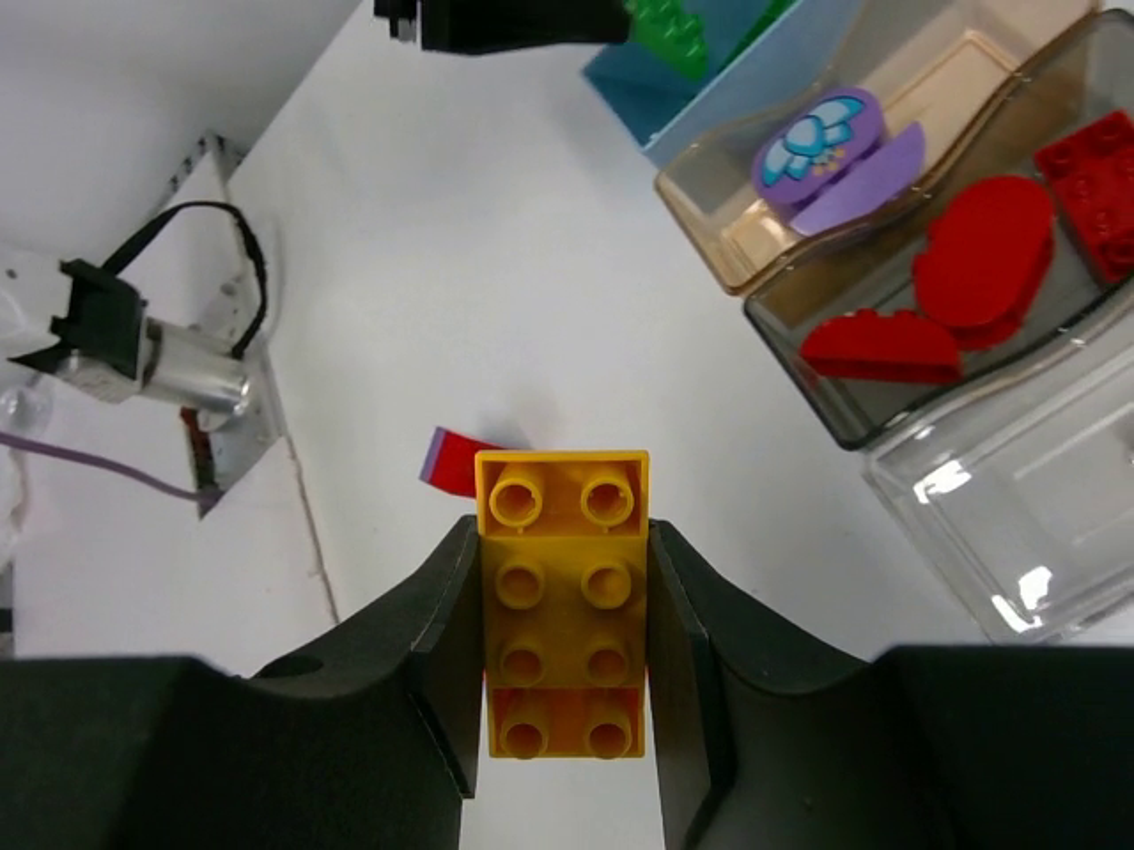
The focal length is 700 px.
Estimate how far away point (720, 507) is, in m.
0.347
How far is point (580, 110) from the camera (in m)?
0.457
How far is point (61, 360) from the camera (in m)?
0.498
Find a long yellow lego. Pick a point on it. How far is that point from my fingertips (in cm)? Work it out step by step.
Where the fingertips would meet: at (566, 535), depth ≈ 14.9 cm
Long yellow lego: at (560, 514), depth ≈ 13.2 cm
Ahead = object depth - fingertip depth = 13.2 - 14.9 = -1.7 cm
Right of the fingertips ≈ -0.1 cm
Down from the fingertips ≈ -0.6 cm
Total distance = √(ahead² + right² + down²) = √((-1.7)² + (-0.1)² + (-0.6)²) = 1.8 cm
